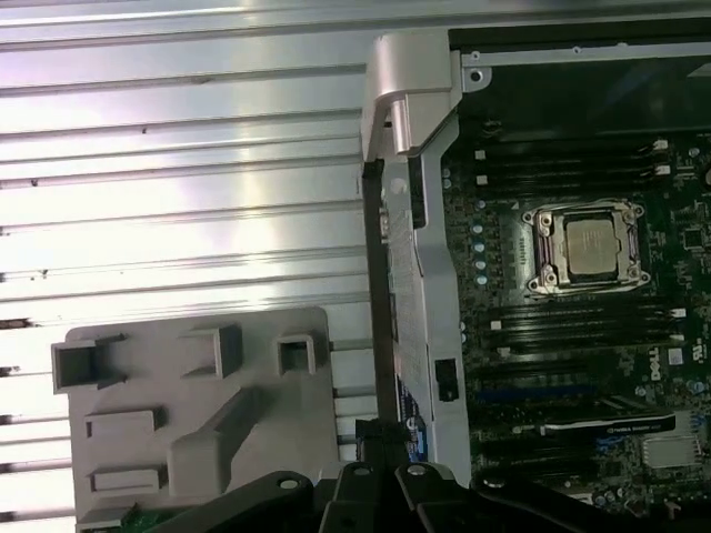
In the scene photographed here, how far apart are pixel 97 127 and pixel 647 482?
1.804ft

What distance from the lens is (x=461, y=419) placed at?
0.671 feet

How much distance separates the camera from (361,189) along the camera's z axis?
0.377 metres

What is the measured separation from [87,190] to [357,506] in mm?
384

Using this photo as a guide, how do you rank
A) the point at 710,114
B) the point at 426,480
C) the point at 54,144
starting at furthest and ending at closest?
1. the point at 54,144
2. the point at 710,114
3. the point at 426,480

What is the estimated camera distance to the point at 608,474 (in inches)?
13.97

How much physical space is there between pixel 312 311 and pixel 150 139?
204 millimetres

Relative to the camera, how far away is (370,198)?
1.175 ft

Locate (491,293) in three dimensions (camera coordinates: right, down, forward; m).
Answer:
(0.112, 0.017, 0.358)

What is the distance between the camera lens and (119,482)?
34.8 cm

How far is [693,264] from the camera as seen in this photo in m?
0.363

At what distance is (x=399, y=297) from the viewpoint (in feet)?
0.974

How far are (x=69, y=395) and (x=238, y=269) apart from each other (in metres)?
0.173

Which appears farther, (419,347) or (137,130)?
(137,130)

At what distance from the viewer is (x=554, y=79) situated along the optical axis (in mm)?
239

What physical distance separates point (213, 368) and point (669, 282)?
38.4cm

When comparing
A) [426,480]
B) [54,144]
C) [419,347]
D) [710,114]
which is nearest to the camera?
[426,480]

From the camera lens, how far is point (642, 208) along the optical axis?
0.362 meters

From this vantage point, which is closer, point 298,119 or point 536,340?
point 536,340

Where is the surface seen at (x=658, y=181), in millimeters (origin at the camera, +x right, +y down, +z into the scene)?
(252, -76, 361)

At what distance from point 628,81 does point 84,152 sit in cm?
41.0

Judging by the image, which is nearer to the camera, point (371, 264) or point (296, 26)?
point (371, 264)

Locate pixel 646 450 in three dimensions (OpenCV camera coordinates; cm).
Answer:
(23.6, 14.3, 35.1)
